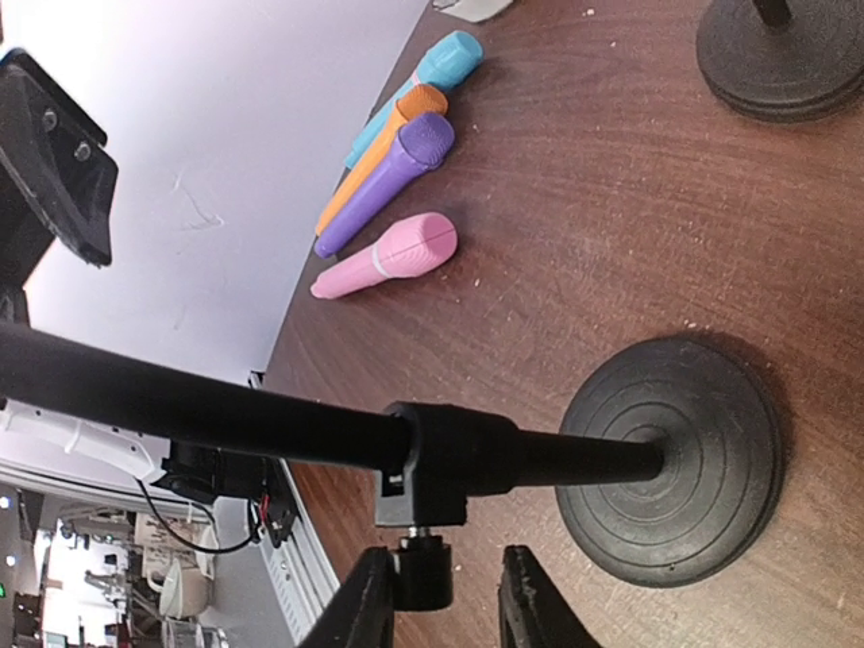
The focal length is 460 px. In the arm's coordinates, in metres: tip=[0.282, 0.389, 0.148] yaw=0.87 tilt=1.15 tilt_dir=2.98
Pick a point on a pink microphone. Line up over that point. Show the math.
Pink microphone: at (419, 243)
Spot straight below the gripper: (663, 536)
Error right in the image ≈ -0.123 m
Error up in the image ≈ 0.203 m
Image right, in the arm's axes = (cos(yaw), sin(yaw)) = (cos(0.87), sin(0.87)) = (0.645, 0.764)
Image up, in the arm's axes = (-sin(yaw), cos(yaw)) = (-0.764, 0.645)
Move = error right · image right + error up · image up = -0.123 · (0.645, 0.764) + 0.203 · (-0.764, 0.645) = (-0.234, 0.037) m
New position = tip + move = (0.282, 0.389) + (-0.234, 0.037) = (0.048, 0.426) m
Distance to move = √((-0.234)² + 0.037²) = 0.237 m
Lined up to begin with (within 0.02 m)? 0.237 ≥ 0.02, so no
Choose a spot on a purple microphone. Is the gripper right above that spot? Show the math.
Purple microphone: at (421, 145)
Spot straight below the gripper: (663, 536)
Error right in the image ≈ -0.123 m
Error up in the image ≈ 0.312 m
Image right, in the arm's axes = (cos(yaw), sin(yaw)) = (cos(0.87), sin(0.87)) = (0.645, 0.764)
Image up, in the arm's axes = (-sin(yaw), cos(yaw)) = (-0.764, 0.645)
Move = error right · image right + error up · image up = -0.123 · (0.645, 0.764) + 0.312 · (-0.764, 0.645) = (-0.318, 0.107) m
New position = tip + move = (0.282, 0.389) + (-0.318, 0.107) = (-0.036, 0.496) m
Distance to move = √((-0.318)² + 0.107²) = 0.336 m
Lined up (within 0.02 m)? 0.336 ≥ 0.02, so no
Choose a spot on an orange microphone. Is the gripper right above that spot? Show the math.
Orange microphone: at (424, 100)
Spot straight below the gripper: (663, 536)
Error right in the image ≈ -0.115 m
Error up in the image ≈ 0.367 m
Image right, in the arm's axes = (cos(yaw), sin(yaw)) = (cos(0.87), sin(0.87)) = (0.645, 0.764)
Image up, in the arm's axes = (-sin(yaw), cos(yaw)) = (-0.764, 0.645)
Move = error right · image right + error up · image up = -0.115 · (0.645, 0.764) + 0.367 · (-0.764, 0.645) = (-0.355, 0.149) m
New position = tip + move = (0.282, 0.389) + (-0.355, 0.149) = (-0.073, 0.538) m
Distance to move = √((-0.355)² + 0.149²) = 0.385 m
Lined up (within 0.02 m)? 0.385 ≥ 0.02, so no
